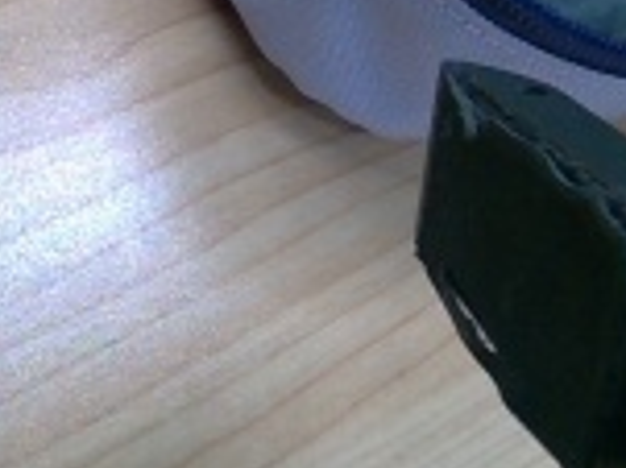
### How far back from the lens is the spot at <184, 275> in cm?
13.9 cm

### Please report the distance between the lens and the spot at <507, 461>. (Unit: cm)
16.0 cm

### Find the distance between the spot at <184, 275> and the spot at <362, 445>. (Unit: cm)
3.7 cm

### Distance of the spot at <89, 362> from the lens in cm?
12.6 cm

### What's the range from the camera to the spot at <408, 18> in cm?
13.8 cm

